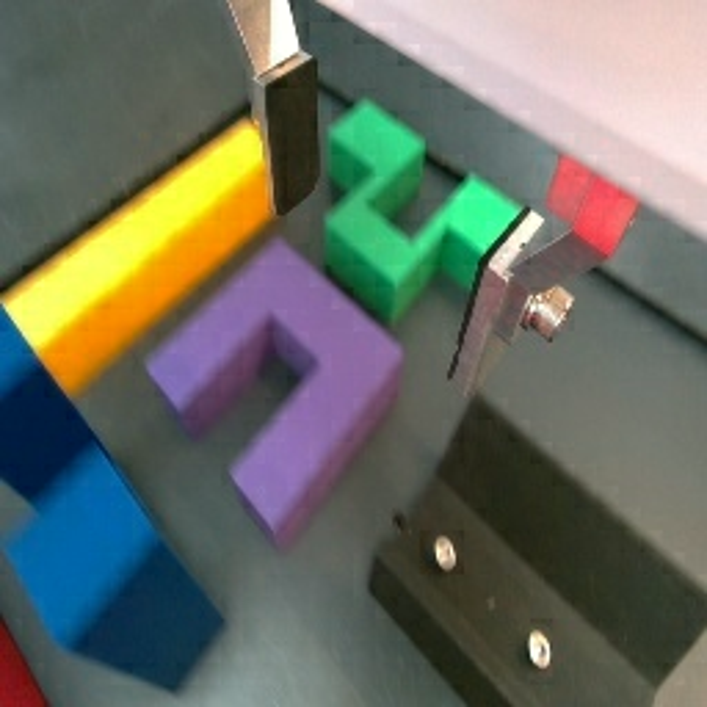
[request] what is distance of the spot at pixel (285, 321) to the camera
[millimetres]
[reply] roughly 247 mm
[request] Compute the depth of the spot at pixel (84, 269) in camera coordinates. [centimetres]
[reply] roughly 25.0 cm
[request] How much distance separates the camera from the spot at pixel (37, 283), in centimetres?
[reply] roughly 24.4 cm
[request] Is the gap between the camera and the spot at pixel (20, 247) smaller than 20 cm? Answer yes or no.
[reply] no
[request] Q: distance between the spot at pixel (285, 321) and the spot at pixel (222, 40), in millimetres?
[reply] roughly 232 mm
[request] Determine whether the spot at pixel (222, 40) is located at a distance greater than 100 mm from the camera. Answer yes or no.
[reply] yes
